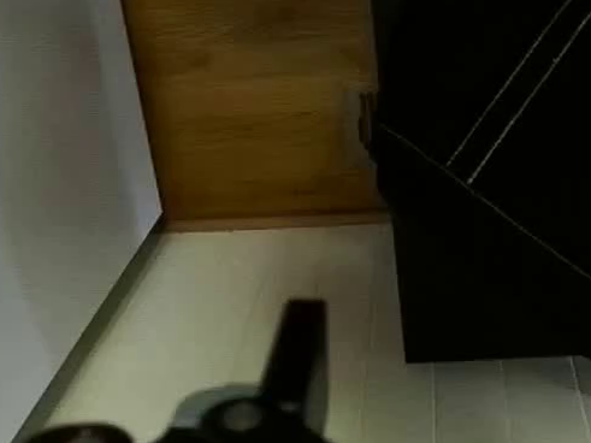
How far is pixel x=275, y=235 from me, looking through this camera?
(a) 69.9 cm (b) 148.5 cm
b
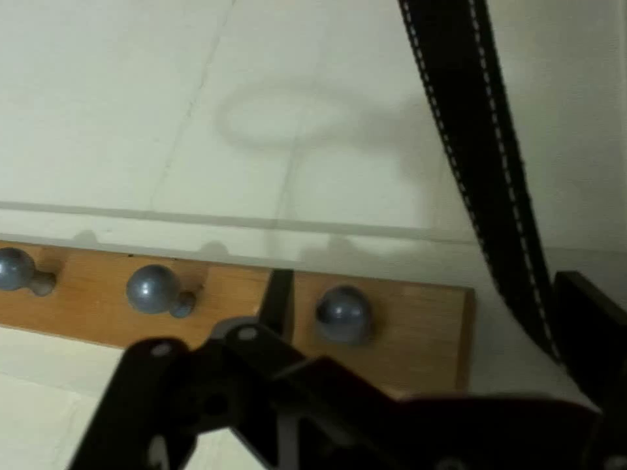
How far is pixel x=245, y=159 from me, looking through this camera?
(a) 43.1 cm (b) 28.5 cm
b
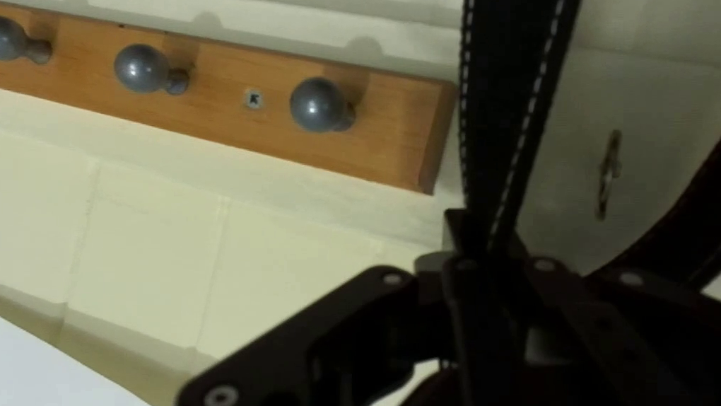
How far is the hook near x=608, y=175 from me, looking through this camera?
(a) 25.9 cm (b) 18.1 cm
b
